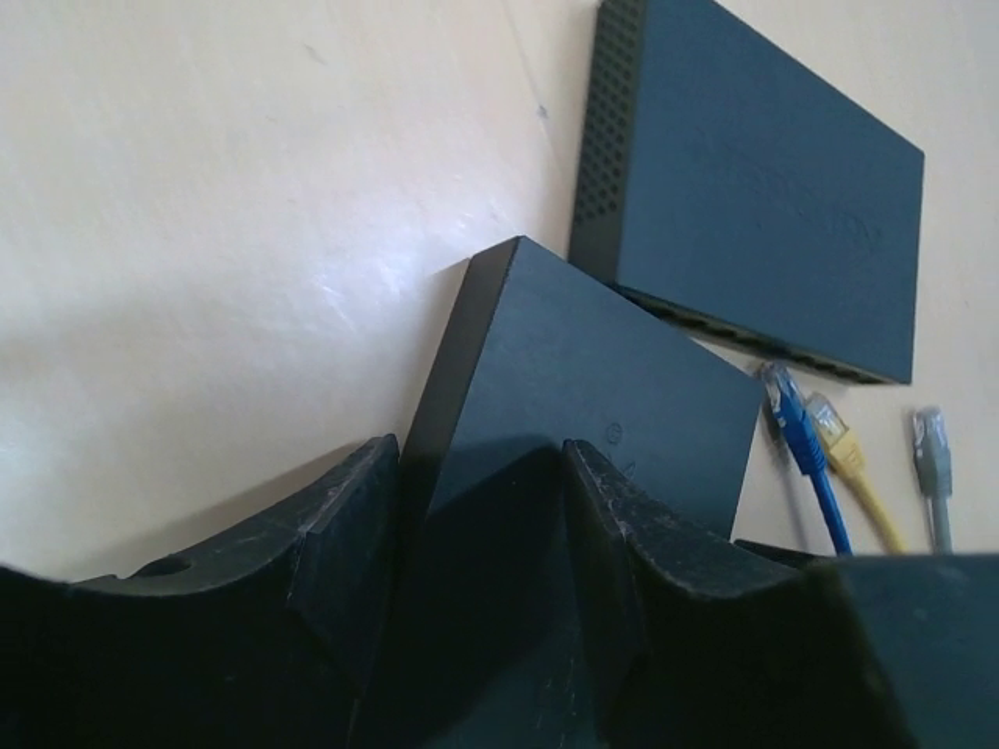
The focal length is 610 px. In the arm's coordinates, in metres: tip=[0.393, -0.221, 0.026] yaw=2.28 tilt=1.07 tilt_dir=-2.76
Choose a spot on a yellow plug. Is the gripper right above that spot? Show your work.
Yellow plug: pixel (840, 445)
Where the gripper would land: (479, 449)
Error right in the picture ≈ 0.172 m
Error up in the picture ≈ -0.001 m
Picture right, in the arm's axes = (cos(yaw), sin(yaw)) = (cos(2.28), sin(2.28)) = (-0.651, 0.759)
Picture up, in the arm's axes = (-sin(yaw), cos(yaw)) = (-0.759, -0.651)
Move = error right · picture right + error up · picture up = 0.172 · (-0.651, 0.759) + (-0.001) · (-0.759, -0.651) = (-0.111, 0.131) m
New position = tip + move = (0.393, -0.221) + (-0.111, 0.131) = (0.282, -0.090) m
Length of the move = √((-0.111)² + 0.131²) = 0.172 m
Lined up (within 0.02 m)? 0.172 ≥ 0.02, so no
